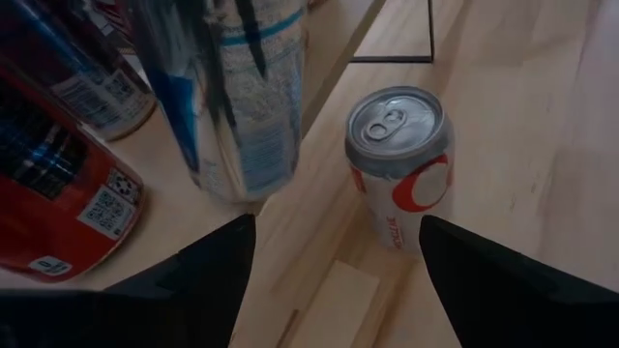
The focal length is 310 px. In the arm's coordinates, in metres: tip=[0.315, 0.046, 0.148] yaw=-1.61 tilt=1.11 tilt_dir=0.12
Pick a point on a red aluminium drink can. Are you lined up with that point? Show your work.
Red aluminium drink can: pixel (72, 197)
Going straight down, the gripper lands at: (390, 344)
Error right in the picture: about -0.106 m
Error up in the picture: about 0.019 m
Picture right, in the arm's axes = (cos(yaw), sin(yaw)) = (cos(-1.61), sin(-1.61)) = (-0.039, -0.999)
Picture up, in the arm's axes = (-sin(yaw), cos(yaw)) = (0.999, -0.039)
Move = error right * picture right + error up * picture up = -0.106 * (-0.039, -0.999) + 0.019 * (0.999, -0.039) = (0.023, 0.105) m
New position = tip + move = (0.315, 0.046) + (0.023, 0.105) = (0.338, 0.151) m
Distance to move = sqrt(0.023^2 + 0.105^2) = 0.107 m
Lined up (within 0.02 m)? 0.107 >= 0.02, so no
